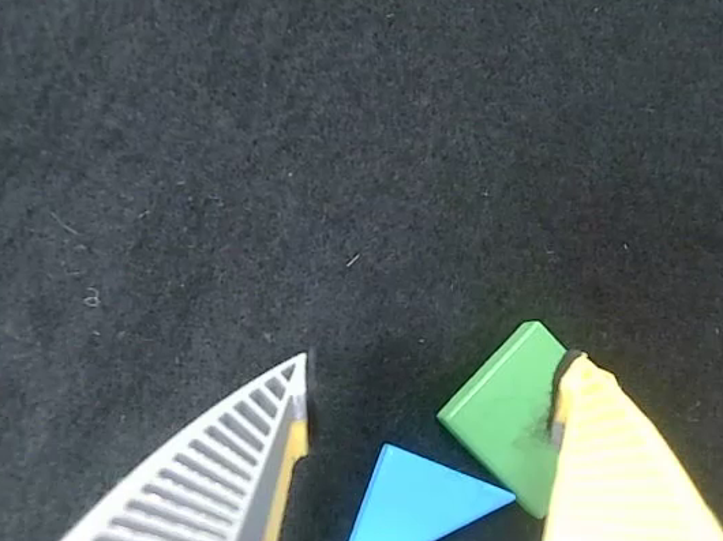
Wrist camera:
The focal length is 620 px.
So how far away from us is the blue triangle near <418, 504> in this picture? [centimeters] 14.9 cm
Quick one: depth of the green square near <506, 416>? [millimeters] 152 mm
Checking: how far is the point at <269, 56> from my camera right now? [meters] 0.162 m
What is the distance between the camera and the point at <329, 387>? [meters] 0.154 m
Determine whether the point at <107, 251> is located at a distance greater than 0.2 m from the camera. No
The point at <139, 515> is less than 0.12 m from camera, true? Yes
